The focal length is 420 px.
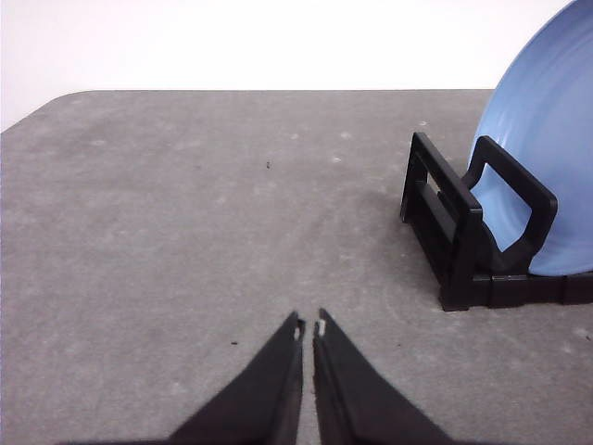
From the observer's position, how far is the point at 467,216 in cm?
24.5

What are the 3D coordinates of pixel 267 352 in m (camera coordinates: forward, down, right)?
(0.097, 0.030, -0.009)

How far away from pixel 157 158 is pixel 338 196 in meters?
0.217

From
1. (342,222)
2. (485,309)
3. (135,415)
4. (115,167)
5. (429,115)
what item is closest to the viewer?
(135,415)

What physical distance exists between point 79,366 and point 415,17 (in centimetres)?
63.7

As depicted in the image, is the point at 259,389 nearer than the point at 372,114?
Yes

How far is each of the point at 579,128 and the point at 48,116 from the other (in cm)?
63.5

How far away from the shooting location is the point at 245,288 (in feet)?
0.985

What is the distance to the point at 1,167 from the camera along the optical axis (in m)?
0.460

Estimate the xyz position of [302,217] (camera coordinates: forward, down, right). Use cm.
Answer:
(37.8, -0.4, -0.5)

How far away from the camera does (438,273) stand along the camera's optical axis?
0.990ft

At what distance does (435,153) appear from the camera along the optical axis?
0.306m

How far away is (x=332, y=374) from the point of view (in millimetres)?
88

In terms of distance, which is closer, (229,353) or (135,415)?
(135,415)

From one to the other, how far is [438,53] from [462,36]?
4.2 centimetres

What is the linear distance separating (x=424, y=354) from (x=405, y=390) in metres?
0.030

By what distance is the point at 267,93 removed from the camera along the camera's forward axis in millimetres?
688

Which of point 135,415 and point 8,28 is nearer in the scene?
point 135,415

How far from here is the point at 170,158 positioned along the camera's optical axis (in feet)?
1.574

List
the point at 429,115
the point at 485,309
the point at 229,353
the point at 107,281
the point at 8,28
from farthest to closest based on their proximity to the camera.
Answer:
the point at 8,28
the point at 429,115
the point at 107,281
the point at 485,309
the point at 229,353

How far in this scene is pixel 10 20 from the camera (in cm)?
63.3

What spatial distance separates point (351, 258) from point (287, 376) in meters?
0.247

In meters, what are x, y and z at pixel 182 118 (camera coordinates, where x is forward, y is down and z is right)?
(0.590, -0.145, -0.177)
